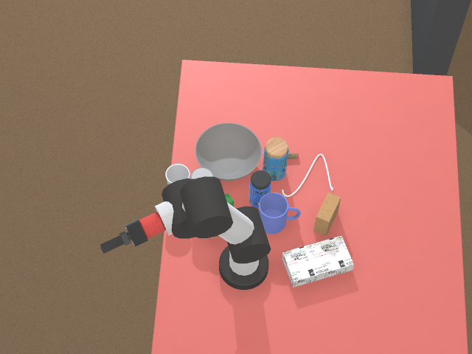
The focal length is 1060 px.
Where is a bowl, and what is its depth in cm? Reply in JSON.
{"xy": [228, 150], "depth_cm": 312.1}
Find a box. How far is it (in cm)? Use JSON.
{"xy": [317, 261], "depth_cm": 290.8}
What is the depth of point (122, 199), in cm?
389.3
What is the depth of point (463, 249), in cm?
382.0
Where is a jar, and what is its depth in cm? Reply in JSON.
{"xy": [276, 158], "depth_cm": 296.6}
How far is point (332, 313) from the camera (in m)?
2.871
